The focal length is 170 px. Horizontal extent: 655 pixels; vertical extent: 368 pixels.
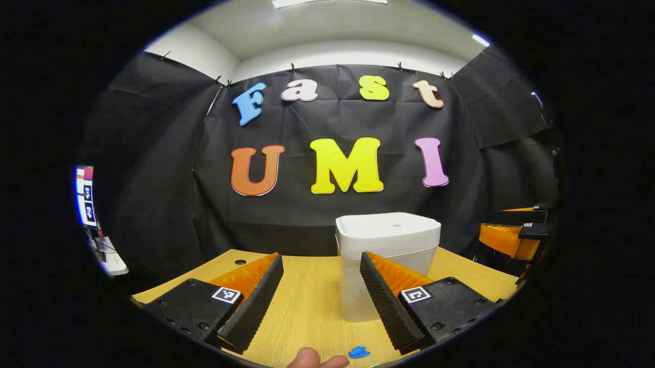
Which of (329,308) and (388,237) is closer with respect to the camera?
(388,237)

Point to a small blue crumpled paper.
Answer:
[359, 352]

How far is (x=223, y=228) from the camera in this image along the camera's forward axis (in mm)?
700

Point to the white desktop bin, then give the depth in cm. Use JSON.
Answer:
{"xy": [389, 234], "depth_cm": 22.5}

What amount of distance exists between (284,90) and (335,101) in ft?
1.037

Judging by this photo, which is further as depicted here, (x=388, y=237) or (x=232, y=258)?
(x=232, y=258)

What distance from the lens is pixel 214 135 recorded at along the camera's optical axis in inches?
28.21

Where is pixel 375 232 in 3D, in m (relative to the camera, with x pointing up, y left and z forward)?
(-0.082, -0.078, 0.241)

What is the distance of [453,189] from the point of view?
0.660 meters

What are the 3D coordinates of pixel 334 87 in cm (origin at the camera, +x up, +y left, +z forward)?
(66.0, -5.2, 78.4)

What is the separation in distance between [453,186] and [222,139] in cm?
126.8

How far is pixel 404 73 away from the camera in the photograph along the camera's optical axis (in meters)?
0.762

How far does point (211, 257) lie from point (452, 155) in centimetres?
147.5

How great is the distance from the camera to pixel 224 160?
0.732m

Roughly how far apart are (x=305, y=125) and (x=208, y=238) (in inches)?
33.79

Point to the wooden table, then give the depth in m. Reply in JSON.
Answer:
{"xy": [307, 301], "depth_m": 0.348}

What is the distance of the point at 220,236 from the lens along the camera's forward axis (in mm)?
696

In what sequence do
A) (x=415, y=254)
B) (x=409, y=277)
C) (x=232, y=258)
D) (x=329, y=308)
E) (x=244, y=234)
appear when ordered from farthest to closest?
1. (x=244, y=234)
2. (x=232, y=258)
3. (x=329, y=308)
4. (x=415, y=254)
5. (x=409, y=277)

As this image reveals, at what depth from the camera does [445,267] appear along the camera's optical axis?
0.416m

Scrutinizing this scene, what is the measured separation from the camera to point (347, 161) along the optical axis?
74.4cm
